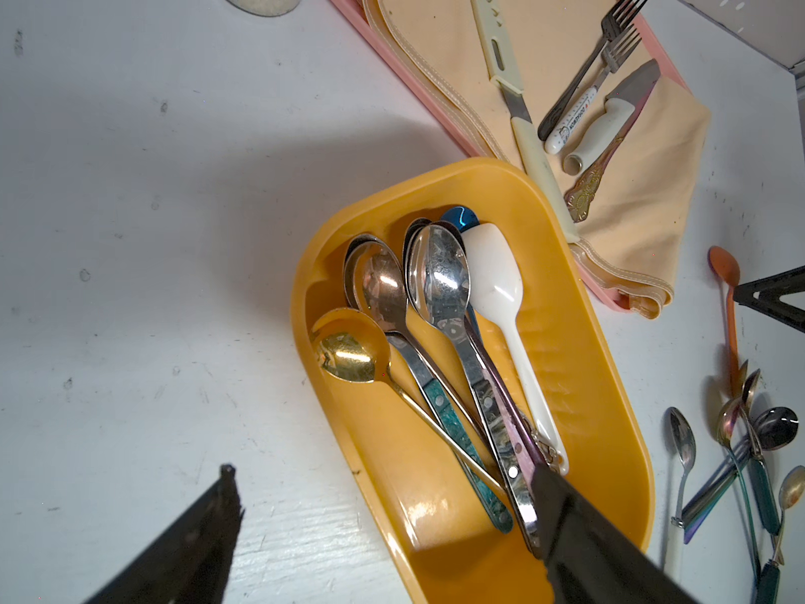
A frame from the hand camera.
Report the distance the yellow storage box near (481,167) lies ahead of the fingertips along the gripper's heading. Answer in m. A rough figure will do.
Approximately 0.13 m.
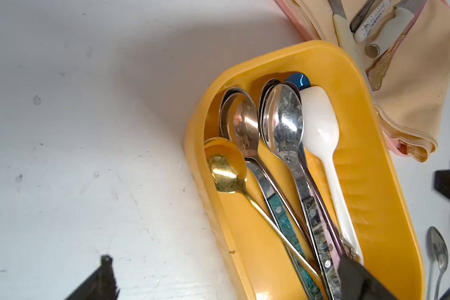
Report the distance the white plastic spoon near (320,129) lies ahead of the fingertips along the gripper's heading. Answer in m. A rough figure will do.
Approximately 0.15 m.
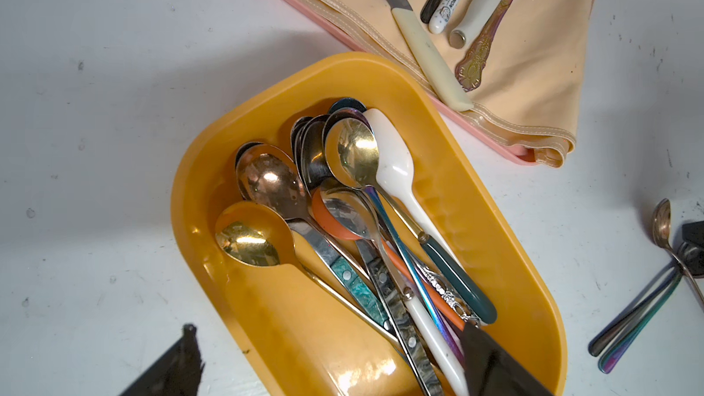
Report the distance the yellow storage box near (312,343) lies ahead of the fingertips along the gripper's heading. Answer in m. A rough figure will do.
Approximately 0.07 m.
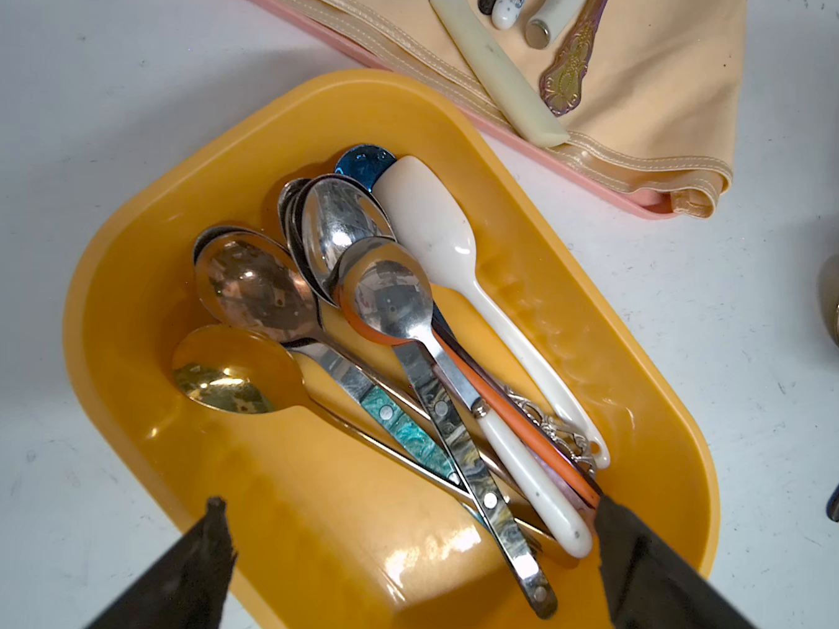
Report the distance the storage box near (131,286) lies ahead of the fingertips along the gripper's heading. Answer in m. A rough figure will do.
Approximately 0.07 m.
